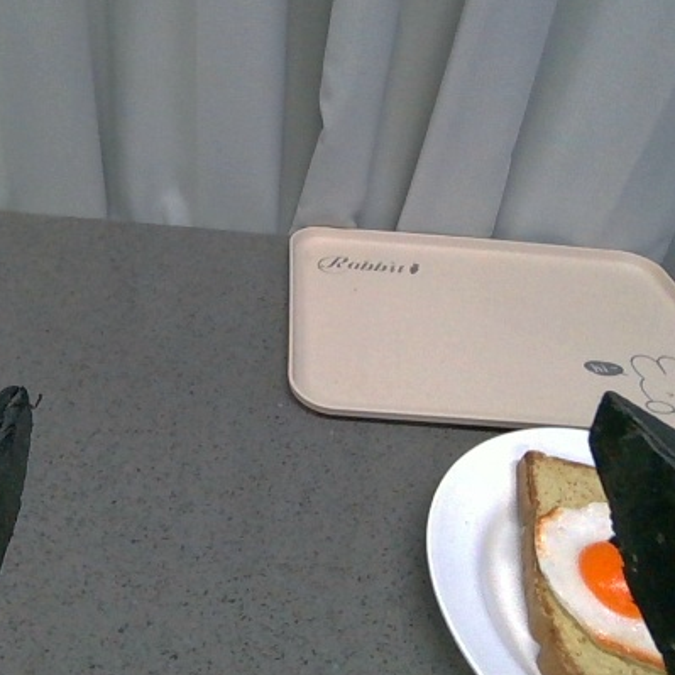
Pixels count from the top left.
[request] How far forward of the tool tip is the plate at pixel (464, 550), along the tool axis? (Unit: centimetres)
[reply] Roughly 17.3 centimetres ahead of the tips.
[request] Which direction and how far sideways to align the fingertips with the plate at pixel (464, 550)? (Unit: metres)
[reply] Maybe 0.115 metres right.
